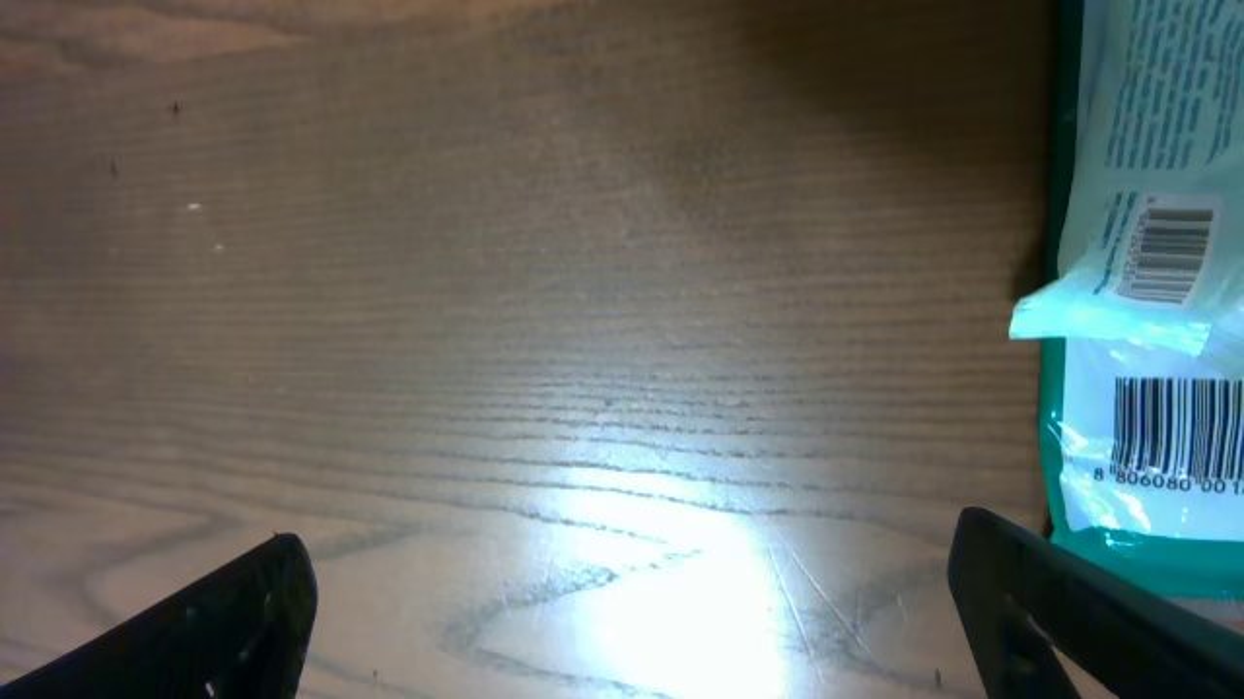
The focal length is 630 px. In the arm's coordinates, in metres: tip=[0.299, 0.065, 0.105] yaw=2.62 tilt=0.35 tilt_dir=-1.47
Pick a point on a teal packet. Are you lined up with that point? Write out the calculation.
Teal packet: pixel (1141, 404)
Spot straight below the gripper: (692, 402)
Error right in the image ~ 0.123 m
Error up in the image ~ 0.008 m
Image right, in the arm's axes = (cos(yaw), sin(yaw)) = (cos(2.62), sin(2.62)) = (-0.867, 0.498)
Image up, in the arm's axes = (-sin(yaw), cos(yaw)) = (-0.498, -0.867)
Move = error right * image right + error up * image up = 0.123 * (-0.867, 0.498) + 0.008 * (-0.498, -0.867) = (-0.111, 0.054) m
Target = tip + move = (0.299, 0.065) + (-0.111, 0.054) = (0.188, 0.119) m
Distance to move = sqrt((-0.111)**2 + 0.054**2) = 0.123 m
Lined up (within 0.02 m)? 0.123 >= 0.02, so no
